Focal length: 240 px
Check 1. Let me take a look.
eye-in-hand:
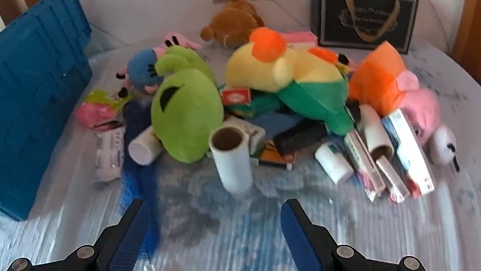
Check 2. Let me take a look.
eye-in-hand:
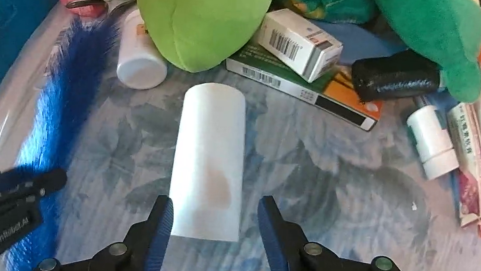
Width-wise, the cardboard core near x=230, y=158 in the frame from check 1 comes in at 4.4 centimeters.
